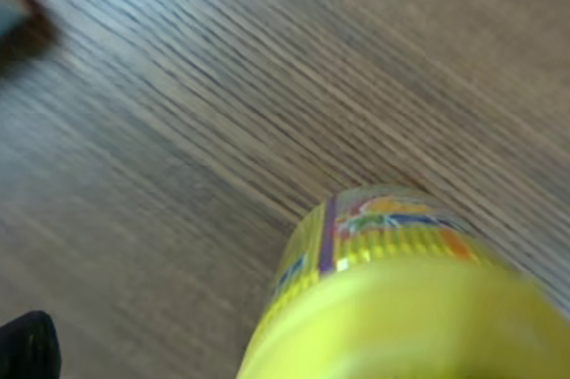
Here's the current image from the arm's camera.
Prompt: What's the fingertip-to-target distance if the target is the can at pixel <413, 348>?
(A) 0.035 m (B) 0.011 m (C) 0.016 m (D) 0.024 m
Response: A

